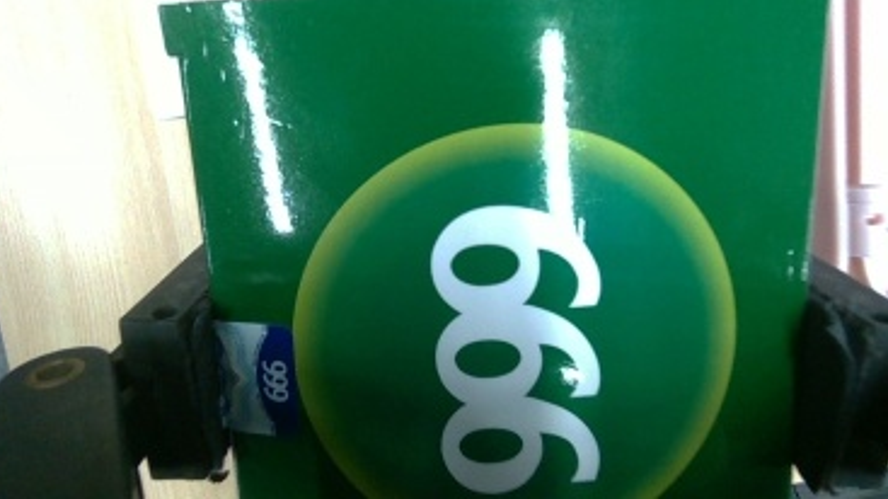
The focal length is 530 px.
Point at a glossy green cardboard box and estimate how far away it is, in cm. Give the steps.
Pixel: (504, 158)
Edge pixels: (206, 234), (806, 234)
Size in the image = 806 − 206 = 600 px
Actual size ≈ 7.6 cm
Distance from the camera = focal length × actual size / size in the image = 530 × 7.6 / 600 = 6.7 cm
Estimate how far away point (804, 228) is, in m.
0.066
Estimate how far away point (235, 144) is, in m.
0.065
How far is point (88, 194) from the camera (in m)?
0.246
